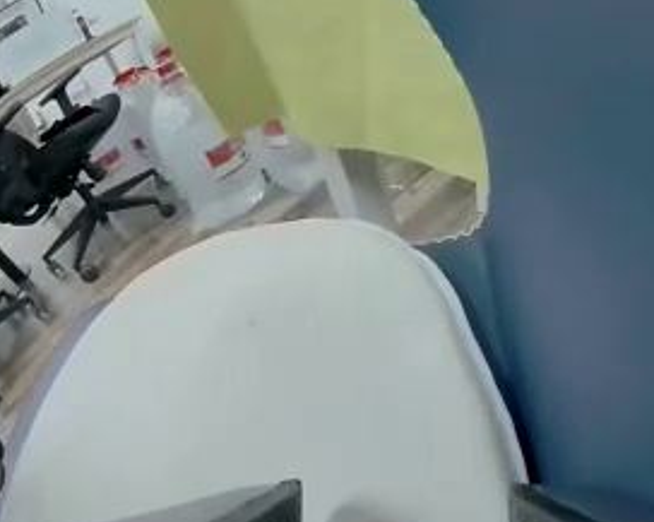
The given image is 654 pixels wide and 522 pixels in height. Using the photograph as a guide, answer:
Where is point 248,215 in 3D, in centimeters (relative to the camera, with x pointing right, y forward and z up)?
(-28.2, 134.5, 16.6)

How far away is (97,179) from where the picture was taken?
1.606 m

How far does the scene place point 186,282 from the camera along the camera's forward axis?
0.662ft

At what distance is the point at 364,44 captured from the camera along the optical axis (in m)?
0.251

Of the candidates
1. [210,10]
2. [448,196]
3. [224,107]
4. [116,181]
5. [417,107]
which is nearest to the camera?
[417,107]

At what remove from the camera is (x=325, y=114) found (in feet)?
1.120

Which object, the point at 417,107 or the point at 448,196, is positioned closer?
the point at 417,107

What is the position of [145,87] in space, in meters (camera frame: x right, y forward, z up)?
(-0.917, 1.749, 0.870)

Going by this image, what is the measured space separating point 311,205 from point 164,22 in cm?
91.9

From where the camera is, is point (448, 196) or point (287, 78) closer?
point (287, 78)

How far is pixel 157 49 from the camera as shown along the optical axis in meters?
2.217

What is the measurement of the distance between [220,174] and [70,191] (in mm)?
887

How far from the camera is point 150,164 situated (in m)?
1.936

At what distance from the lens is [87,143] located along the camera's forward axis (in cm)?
132.7

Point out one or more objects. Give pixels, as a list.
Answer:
- cushion [256, 386]

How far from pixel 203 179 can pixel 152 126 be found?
23.4 centimetres

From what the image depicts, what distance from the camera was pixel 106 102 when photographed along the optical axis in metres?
1.519

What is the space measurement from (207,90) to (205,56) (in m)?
0.042
